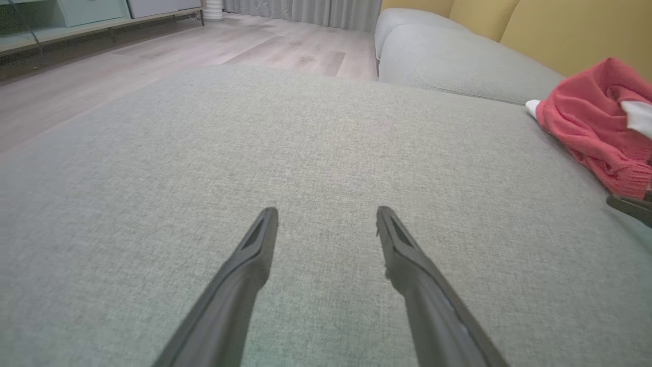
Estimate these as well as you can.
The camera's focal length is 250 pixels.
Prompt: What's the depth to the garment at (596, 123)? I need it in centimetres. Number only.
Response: 23.7

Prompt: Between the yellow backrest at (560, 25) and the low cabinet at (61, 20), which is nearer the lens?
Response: yellow backrest

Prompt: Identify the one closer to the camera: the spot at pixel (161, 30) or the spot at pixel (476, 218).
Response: spot at pixel (476, 218)

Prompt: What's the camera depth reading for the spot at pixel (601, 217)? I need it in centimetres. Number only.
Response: 18.9

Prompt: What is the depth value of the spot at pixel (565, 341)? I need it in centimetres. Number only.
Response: 12.8

